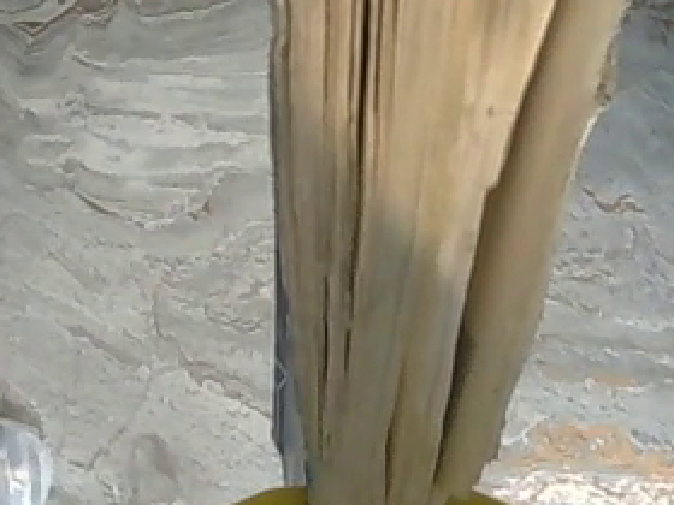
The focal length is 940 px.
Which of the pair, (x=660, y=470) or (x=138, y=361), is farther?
(x=138, y=361)

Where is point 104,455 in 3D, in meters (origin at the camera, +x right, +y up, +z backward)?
(-0.098, -0.085, -0.403)

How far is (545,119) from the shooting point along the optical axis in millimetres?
61

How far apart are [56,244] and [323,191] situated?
0.36 meters

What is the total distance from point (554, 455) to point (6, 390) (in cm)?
27.9

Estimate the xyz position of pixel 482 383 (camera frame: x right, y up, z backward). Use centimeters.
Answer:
(1.1, -0.9, -7.0)

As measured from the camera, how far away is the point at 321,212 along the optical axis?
0.06 meters

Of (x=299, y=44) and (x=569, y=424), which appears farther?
(x=569, y=424)

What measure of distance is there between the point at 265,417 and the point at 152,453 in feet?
0.22

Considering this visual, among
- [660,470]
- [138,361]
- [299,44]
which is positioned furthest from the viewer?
[138,361]

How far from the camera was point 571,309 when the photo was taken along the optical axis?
25.6cm

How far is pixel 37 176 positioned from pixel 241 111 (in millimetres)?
127

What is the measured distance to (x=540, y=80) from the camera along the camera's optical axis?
6.0 cm

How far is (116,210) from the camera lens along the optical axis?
0.37 metres

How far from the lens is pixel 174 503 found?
14.87 inches

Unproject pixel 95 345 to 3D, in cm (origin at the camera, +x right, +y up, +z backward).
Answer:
(-10.0, -3.8, -39.5)

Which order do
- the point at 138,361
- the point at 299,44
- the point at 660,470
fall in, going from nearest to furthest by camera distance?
the point at 299,44, the point at 660,470, the point at 138,361

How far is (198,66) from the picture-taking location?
0.33m

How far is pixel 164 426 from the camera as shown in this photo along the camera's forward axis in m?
0.37

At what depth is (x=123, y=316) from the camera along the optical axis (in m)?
0.38

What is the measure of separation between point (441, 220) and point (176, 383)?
316mm

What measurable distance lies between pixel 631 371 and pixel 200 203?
0.16m

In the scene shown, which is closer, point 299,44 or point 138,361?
point 299,44
